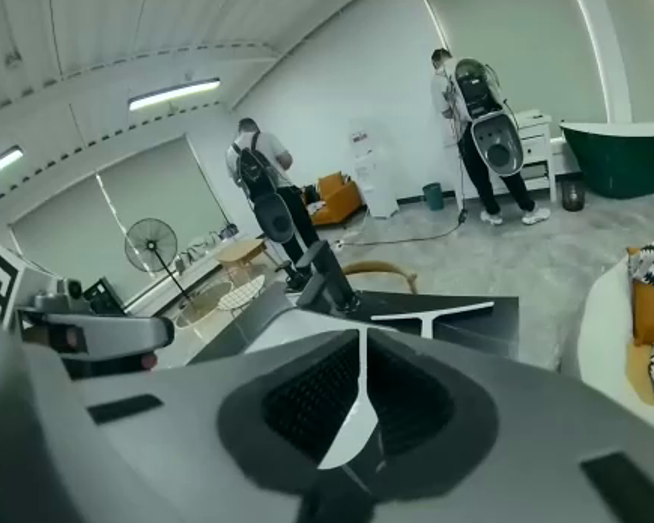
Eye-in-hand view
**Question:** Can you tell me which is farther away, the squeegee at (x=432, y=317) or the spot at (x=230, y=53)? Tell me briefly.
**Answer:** The farther one is the spot at (x=230, y=53).

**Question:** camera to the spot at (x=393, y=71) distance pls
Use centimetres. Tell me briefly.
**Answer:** 191 centimeters from the camera.

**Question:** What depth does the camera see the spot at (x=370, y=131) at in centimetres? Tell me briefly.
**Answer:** The depth is 246 centimeters.

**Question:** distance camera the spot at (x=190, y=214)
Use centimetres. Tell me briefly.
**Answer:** I'd say 383 centimeters.

